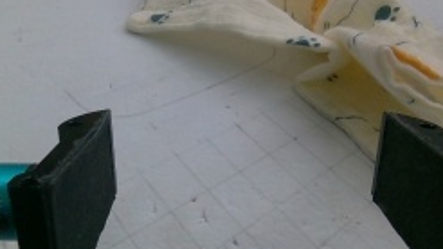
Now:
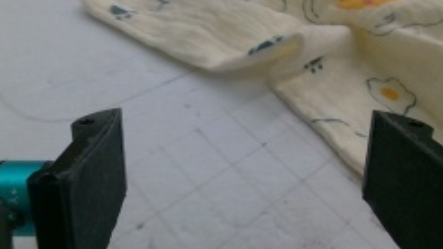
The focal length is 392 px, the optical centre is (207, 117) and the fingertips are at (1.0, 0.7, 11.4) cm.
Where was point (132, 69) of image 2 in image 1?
[178, 76]
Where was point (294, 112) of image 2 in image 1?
[319, 112]
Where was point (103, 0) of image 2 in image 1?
[143, 16]
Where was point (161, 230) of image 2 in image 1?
[211, 203]
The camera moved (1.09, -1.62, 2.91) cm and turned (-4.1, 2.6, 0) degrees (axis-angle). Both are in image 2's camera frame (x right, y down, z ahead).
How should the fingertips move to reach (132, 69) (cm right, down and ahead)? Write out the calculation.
In image 1: (178, 76)
Lens distortion: small
With the camera's turn undone = (178, 76) rotated by (4.1, -2.6, 0) degrees = (160, 47)
Parallax in x = 160 - 132 = 28 px
Pixels from centre = 160 - 207 = -47 px
Depth = (focal length * move right - pixels from centre * move ahead) / parallax = (392 * 1.09 - (-47) * 2.91) / 28 = (427.28 - (-136.77)) / 28 = 564.05 / 28 = 20.1 cm
Right of the camera = (x - centre x) * depth / focal length = (132 - 207) * 20.1 / 392 = -3.8 cm
Down from the camera = (y - centre y) * depth / focal length = (69 - 117) * 20.1 / 392 = -2.5 cm
From the fingertips = (right, down, depth) - fingertips = (-3.8, -2.5, 20.1) - (1.0, 0.7, 11.4) = (-4.8, -3.2, 8.7) cm
Is that point where the fingertips would close? no
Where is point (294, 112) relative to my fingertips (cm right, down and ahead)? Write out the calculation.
In image 1: (319, 112)
Lens distortion: small
With the camera's turn undone = (319, 112) rotated by (4.1, -2.6, 0) degrees = (300, 84)
Parallax in y = 84 - 112 = -28 px
Pixels from centre = 84 - 117 = -33 px
Depth = (focal length * move down - pixels from centre * move ahead) / parallax = (392 * (-1.62) - (-33) * 2.91) / (-28) = (-635.04 - (-96.03)) / (-28) = -539.01 / (-28) = 19.3 cm
Right of the camera = (x - centre x) * depth / focal length = (294 - 207) * 19.3 / 392 = 4.3 cm
Down from the camera = (y - centre y) * depth / focal length = (112 - 117) * 19.3 / 392 = -0.2 cm
From the fingertips = (right, down, depth) - fingertips = (4.3, -0.2, 19.3) - (1.0, 0.7, 11.4) = (3.3, -0.9, 7.9) cm
Is that point where the fingertips would close? no
